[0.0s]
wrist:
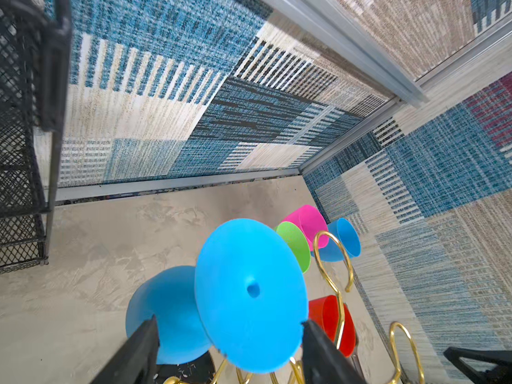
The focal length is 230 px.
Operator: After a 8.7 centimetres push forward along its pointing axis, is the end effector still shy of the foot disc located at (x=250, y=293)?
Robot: no
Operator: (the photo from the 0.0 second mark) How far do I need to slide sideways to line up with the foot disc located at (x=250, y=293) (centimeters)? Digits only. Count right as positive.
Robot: 1.3
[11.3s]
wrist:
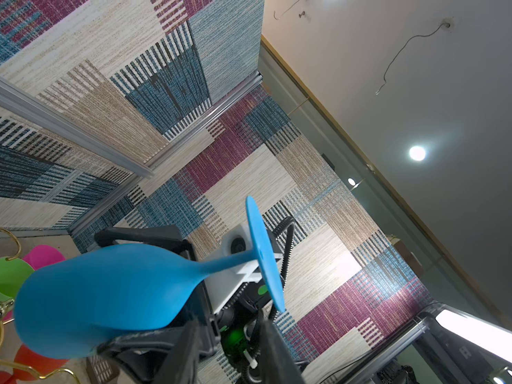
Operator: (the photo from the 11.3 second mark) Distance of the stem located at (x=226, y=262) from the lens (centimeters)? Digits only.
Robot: 15.0
